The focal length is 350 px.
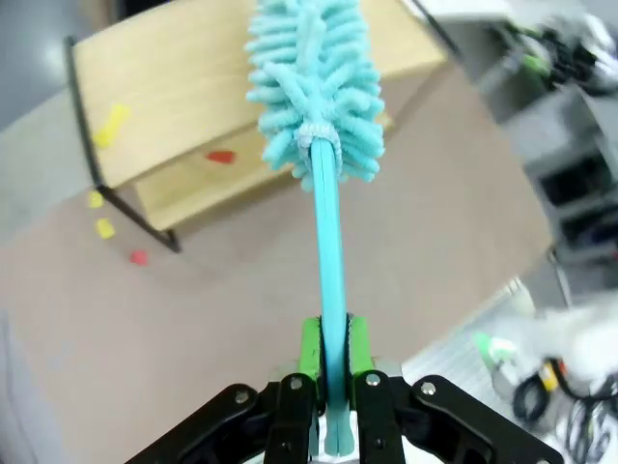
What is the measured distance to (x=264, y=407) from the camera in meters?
0.097

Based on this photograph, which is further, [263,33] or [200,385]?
[200,385]

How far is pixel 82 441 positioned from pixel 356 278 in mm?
632

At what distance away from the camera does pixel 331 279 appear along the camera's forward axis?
13.3 centimetres

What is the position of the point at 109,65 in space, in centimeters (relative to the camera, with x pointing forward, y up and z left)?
(28.7, 17.7, 20.9)

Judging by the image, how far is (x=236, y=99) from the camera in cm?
30.3

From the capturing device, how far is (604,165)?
5.704 ft

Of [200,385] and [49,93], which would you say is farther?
[49,93]

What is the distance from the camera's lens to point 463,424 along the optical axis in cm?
8.0

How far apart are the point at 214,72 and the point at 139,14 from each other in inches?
5.30

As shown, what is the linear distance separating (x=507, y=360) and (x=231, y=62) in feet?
2.950

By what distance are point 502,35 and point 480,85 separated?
751 millimetres

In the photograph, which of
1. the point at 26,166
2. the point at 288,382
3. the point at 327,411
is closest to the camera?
the point at 288,382

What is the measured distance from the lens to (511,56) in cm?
148.5

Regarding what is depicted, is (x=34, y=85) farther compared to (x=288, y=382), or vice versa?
(x=34, y=85)

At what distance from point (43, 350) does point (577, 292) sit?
2.586 m

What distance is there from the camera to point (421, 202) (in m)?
0.704

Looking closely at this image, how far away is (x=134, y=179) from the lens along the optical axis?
278 millimetres

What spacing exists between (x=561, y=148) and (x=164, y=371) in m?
1.967

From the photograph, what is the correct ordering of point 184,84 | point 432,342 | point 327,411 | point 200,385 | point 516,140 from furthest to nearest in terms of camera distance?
point 516,140, point 432,342, point 200,385, point 184,84, point 327,411

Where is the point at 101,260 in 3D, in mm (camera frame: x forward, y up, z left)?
(562, -42, 388)

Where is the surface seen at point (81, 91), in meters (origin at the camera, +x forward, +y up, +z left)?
(0.276, 0.147, 0.233)

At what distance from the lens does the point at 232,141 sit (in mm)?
483
